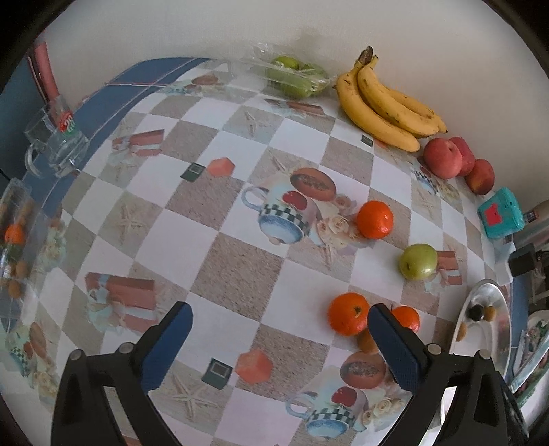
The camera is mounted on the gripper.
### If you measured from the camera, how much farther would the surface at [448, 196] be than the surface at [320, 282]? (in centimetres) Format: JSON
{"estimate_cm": 7.6}

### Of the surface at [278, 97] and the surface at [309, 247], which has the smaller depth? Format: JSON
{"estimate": "surface at [309, 247]"}

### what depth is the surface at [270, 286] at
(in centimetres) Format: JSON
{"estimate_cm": 18.2}

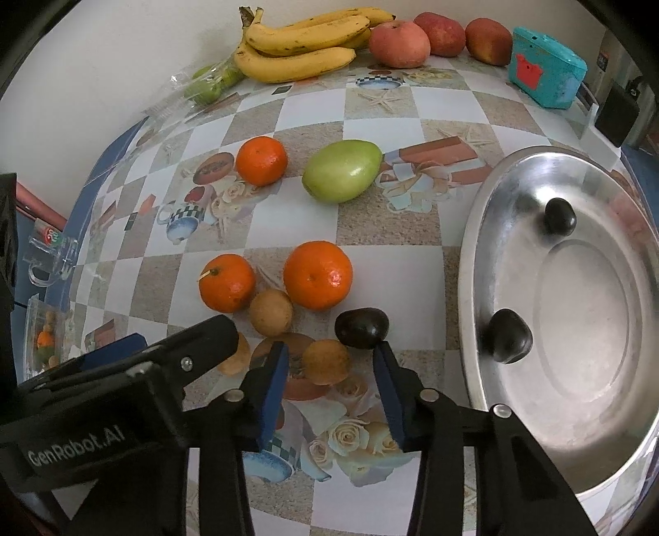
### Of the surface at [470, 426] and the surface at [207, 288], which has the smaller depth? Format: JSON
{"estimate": "surface at [470, 426]"}

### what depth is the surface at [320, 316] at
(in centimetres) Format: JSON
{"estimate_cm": 14.8}

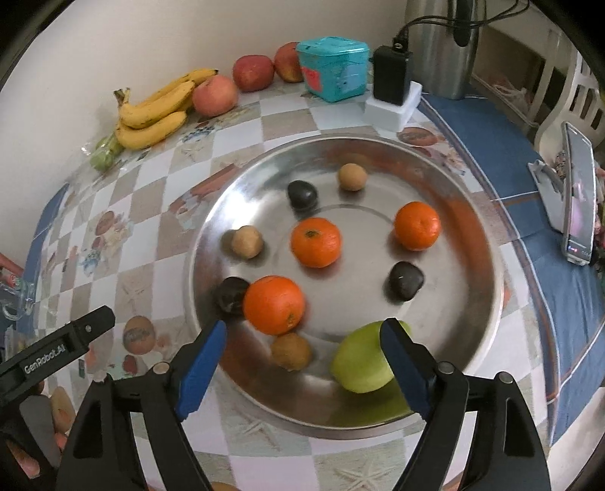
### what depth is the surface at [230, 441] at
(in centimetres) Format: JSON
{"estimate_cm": 13.3}

